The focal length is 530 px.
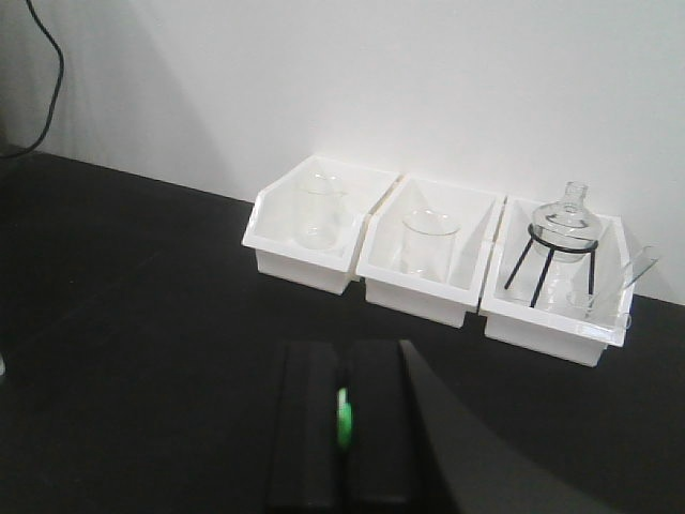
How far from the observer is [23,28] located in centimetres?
97.2

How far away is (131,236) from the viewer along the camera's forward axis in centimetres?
81.6

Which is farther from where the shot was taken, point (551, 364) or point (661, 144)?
point (661, 144)

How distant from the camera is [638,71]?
673mm

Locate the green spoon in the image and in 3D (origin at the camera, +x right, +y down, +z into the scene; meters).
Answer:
(343, 419), at (0.000, 0.031, 0.091)

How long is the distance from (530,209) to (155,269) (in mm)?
542

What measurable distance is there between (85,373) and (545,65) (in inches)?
26.33

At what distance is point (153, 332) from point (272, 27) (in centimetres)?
48.8

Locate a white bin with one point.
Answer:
(300, 266)

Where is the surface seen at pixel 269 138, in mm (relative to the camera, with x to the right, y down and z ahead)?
(-126, -173, 898)

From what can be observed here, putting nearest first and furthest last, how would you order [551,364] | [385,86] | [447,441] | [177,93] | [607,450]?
1. [447,441]
2. [607,450]
3. [551,364]
4. [385,86]
5. [177,93]

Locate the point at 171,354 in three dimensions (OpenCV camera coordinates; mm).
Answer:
(-190, 127, 590)

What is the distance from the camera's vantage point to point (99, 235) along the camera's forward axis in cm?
81.2

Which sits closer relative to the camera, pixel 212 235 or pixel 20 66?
pixel 212 235

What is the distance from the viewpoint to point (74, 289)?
0.683m

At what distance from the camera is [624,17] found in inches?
25.75

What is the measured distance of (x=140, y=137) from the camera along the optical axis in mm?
988

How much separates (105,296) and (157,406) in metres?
0.215

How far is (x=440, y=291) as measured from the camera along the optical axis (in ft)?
2.093
